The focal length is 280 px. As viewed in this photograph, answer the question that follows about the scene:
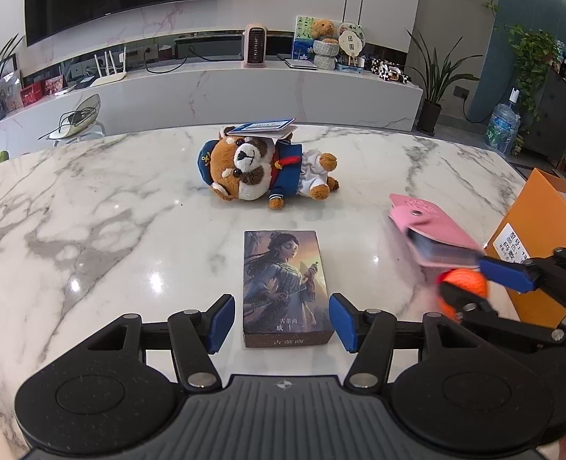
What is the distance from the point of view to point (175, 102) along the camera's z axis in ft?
3.90

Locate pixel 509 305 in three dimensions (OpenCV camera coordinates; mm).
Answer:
(225, 74, 197)

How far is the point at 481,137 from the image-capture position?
178.5 cm

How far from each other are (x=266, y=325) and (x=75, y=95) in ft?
5.08

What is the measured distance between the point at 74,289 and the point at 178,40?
151.9 centimetres

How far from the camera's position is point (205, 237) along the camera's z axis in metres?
0.23

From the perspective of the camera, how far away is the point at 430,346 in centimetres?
7.0

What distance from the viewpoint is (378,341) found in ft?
0.26

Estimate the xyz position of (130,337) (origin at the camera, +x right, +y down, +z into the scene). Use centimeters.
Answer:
(-5.0, 3.5, 7.6)

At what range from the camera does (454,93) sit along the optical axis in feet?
5.36

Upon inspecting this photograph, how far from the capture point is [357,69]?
131.0 centimetres

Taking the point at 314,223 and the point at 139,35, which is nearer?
the point at 314,223

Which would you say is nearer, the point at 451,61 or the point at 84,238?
the point at 84,238

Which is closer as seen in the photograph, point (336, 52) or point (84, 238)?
point (84, 238)

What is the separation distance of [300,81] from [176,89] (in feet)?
2.00

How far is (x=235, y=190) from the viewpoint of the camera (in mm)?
249

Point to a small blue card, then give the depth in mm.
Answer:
(263, 128), 233 mm

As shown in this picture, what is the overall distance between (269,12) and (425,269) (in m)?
1.53
